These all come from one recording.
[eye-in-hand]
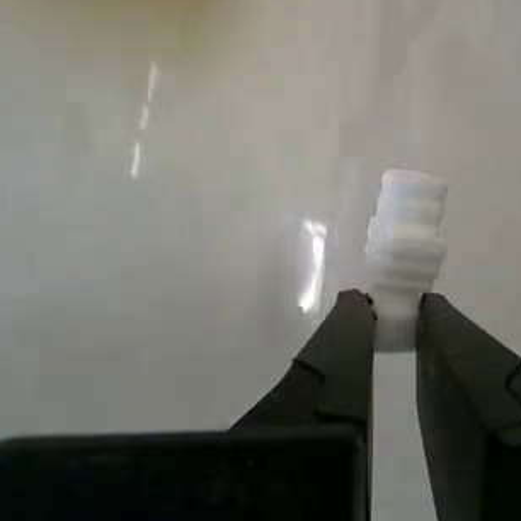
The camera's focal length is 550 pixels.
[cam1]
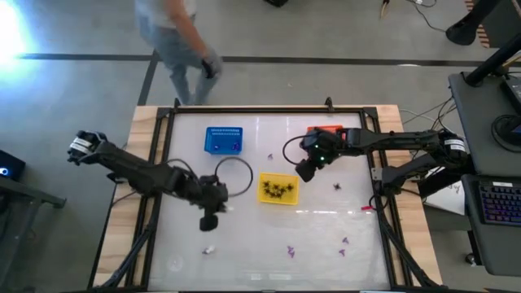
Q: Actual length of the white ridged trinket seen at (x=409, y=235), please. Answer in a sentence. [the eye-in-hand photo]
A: From one end to the other, the white ridged trinket seen at (x=409, y=235) is roughly 34mm.
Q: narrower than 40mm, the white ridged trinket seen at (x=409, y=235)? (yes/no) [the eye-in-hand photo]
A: yes
